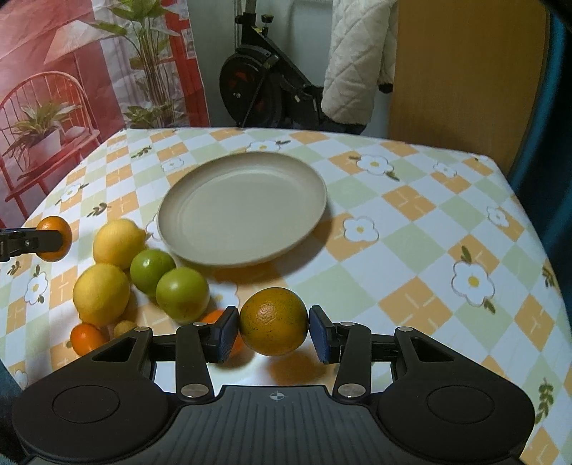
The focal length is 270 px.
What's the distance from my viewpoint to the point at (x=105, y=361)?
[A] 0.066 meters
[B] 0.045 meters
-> [A]
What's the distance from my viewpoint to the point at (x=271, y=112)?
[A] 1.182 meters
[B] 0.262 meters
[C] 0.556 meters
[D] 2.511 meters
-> [A]
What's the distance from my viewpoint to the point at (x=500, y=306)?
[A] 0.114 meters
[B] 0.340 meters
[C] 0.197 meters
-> [C]
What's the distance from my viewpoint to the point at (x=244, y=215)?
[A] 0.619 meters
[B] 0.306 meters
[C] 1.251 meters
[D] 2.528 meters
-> [B]
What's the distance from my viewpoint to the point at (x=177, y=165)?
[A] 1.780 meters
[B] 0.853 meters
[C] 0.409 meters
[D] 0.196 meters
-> [C]
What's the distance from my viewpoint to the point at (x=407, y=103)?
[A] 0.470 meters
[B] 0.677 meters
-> [A]
